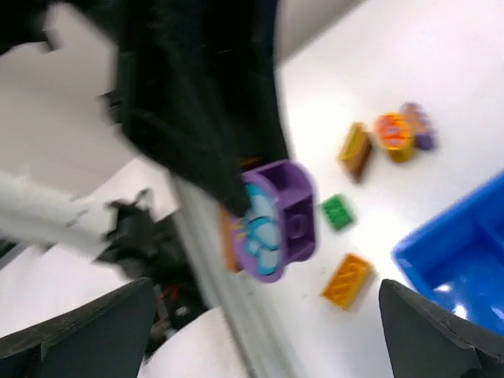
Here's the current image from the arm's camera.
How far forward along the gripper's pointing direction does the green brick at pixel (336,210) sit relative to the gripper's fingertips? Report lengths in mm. 278 mm
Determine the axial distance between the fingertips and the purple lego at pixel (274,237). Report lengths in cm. 4.8 cm
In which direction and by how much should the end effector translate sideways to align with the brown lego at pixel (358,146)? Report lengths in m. 0.105 m right
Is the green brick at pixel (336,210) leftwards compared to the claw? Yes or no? No
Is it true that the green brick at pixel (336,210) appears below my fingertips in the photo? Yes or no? No
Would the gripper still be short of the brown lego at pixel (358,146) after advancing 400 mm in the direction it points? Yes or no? No
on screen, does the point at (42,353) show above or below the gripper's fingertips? Below
